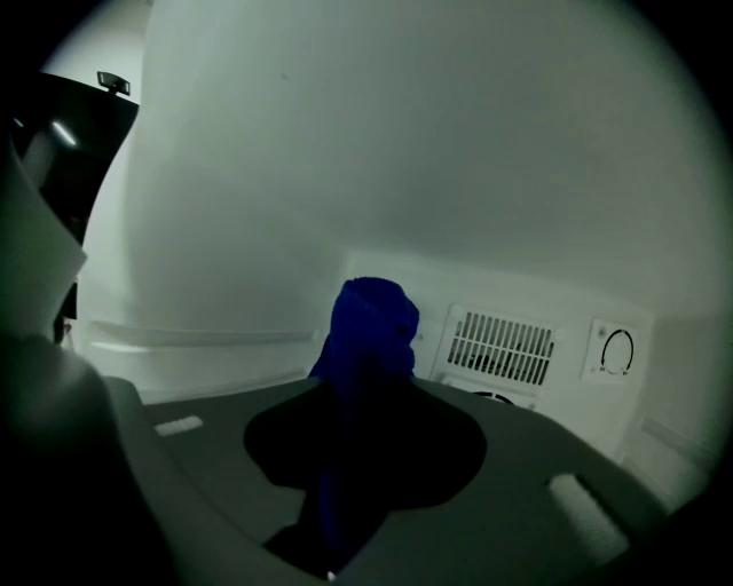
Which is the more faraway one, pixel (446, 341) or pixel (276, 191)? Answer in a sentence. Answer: Pixel (446, 341) is farther.
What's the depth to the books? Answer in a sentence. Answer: This photo doesn't show any books.
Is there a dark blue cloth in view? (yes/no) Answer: yes
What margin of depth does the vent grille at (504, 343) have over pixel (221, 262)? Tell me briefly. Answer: 2.8 centimeters farther.
